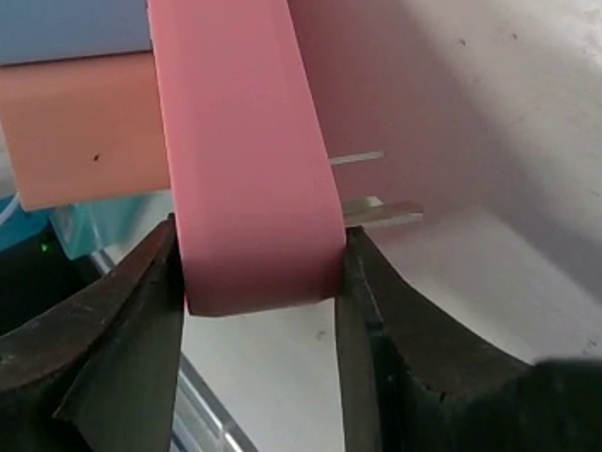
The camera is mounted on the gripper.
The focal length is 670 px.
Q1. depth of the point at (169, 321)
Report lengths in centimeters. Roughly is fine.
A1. approx. 12 centimeters

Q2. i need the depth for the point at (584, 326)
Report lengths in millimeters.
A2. approx. 149 millimeters

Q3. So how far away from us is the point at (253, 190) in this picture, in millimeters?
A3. approx. 123 millimeters

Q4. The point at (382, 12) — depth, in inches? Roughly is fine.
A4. approx. 6 inches

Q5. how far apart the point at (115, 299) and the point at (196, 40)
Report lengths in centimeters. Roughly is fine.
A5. approx. 6 centimeters

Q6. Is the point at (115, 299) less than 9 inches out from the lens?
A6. yes

